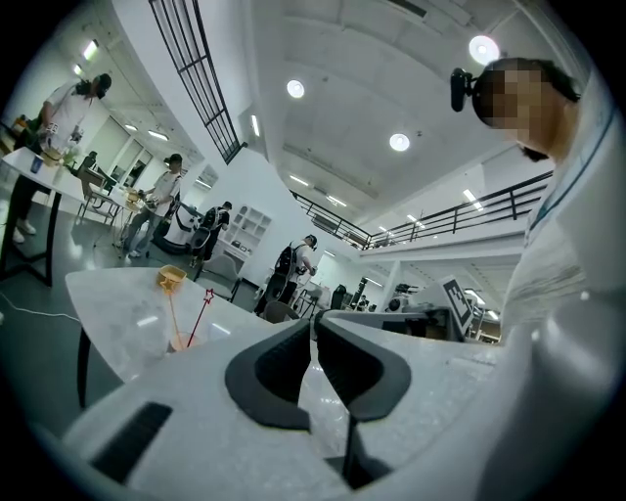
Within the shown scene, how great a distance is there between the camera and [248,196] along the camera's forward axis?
3.85 meters

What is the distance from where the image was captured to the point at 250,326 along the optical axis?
0.64 m

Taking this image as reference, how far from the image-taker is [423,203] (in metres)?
4.14

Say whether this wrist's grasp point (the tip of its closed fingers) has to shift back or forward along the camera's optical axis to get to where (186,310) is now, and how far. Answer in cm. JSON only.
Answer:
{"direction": "forward", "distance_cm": 34.6}

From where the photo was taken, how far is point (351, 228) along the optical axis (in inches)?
229.44

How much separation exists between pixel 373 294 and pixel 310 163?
526.4 cm

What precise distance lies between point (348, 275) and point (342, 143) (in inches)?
172.52

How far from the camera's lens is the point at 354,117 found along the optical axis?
10.271ft

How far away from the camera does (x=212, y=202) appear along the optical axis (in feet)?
11.77

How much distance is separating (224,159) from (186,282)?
453.3cm

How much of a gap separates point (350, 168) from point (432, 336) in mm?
5687

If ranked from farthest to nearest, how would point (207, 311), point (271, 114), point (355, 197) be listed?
point (355, 197) → point (271, 114) → point (207, 311)

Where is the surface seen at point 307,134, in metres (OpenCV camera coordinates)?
(-0.184, -3.716, 4.228)

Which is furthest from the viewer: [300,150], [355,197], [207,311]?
[355,197]

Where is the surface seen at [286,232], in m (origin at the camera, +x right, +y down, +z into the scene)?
(-0.742, -0.380, 3.999)

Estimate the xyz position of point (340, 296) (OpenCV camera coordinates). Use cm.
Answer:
(53.3, 96.0, 273.2)

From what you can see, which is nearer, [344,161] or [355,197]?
[344,161]

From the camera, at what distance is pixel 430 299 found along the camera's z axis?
0.14m

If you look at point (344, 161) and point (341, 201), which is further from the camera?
point (341, 201)

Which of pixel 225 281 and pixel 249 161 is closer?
pixel 225 281

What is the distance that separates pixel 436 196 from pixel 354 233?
318.7 centimetres

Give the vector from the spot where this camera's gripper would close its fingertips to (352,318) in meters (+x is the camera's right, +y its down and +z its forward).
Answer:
(0.027, 0.012, 0.013)

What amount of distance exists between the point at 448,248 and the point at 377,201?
12.104ft

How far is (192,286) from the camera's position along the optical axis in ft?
2.17

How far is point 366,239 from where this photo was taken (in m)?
5.72

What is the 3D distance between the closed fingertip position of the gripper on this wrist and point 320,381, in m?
0.60

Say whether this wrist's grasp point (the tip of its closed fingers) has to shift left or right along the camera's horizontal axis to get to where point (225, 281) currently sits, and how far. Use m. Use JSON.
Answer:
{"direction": "left", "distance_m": 1.152}
